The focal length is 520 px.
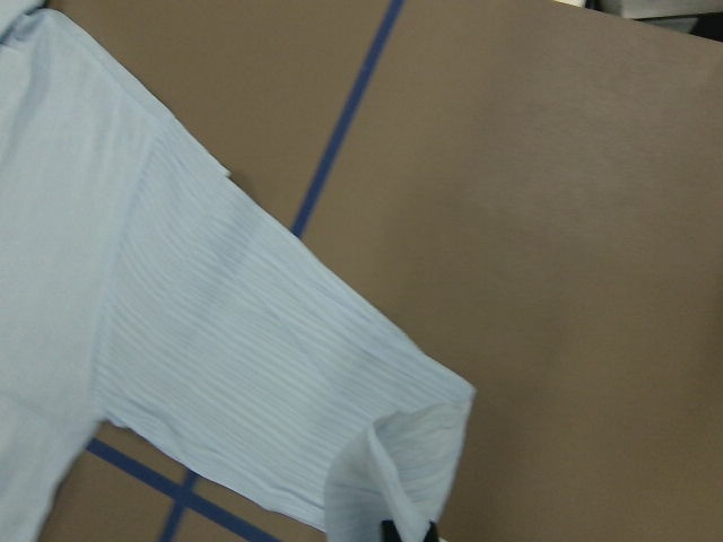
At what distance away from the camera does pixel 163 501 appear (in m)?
0.339

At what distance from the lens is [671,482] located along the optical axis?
289mm

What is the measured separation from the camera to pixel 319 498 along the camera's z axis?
12.68 inches

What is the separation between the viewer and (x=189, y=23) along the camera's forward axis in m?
0.404

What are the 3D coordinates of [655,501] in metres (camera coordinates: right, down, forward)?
(0.163, 0.129, 0.289)

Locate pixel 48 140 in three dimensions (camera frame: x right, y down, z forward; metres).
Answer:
(-0.245, -0.100, 0.405)

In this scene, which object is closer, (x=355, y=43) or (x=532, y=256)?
(x=532, y=256)

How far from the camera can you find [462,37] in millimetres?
361

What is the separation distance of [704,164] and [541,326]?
140 millimetres

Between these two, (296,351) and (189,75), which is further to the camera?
(189,75)

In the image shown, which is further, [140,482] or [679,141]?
[140,482]

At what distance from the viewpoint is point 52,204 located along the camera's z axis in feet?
1.287

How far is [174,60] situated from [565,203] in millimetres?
305

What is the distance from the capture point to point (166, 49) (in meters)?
0.404

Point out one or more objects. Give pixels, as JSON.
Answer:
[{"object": "cuff", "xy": [397, 453]}]

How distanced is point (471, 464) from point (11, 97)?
0.444 metres

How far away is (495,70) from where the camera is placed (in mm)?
353

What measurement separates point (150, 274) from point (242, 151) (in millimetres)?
109
